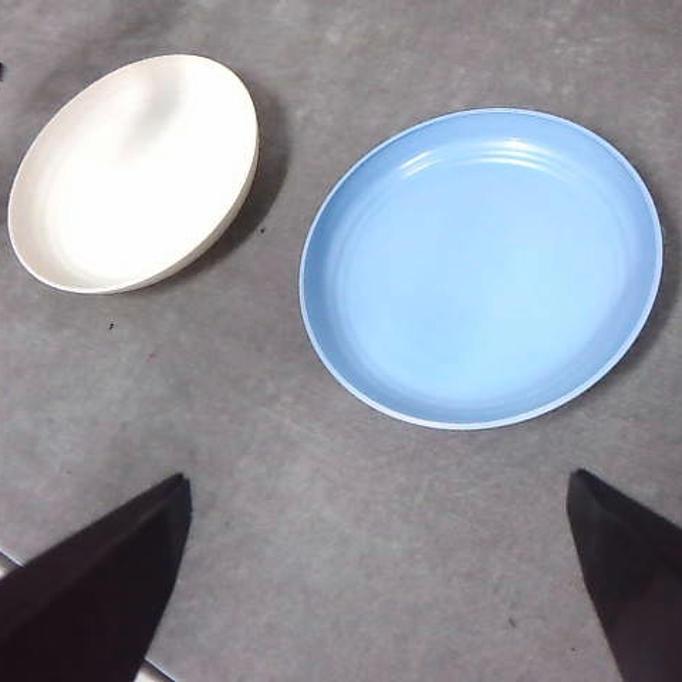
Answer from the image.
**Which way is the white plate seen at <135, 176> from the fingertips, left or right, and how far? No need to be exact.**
Something like 18 centimeters to the left.

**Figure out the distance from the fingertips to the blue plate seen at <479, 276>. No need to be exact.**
27 centimeters away.

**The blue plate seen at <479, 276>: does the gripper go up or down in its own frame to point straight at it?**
It's down.

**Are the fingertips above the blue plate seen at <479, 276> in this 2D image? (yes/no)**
No.

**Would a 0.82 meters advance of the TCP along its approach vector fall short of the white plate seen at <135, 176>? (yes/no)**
No.

